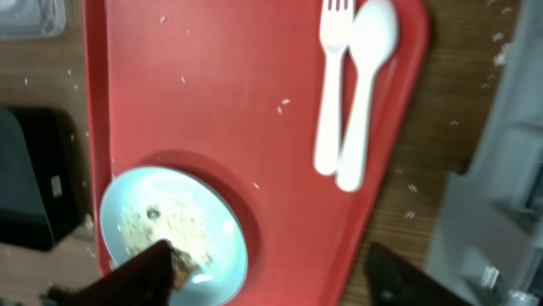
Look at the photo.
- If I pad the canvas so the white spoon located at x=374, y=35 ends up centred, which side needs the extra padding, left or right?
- right
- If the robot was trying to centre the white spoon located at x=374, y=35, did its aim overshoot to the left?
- yes
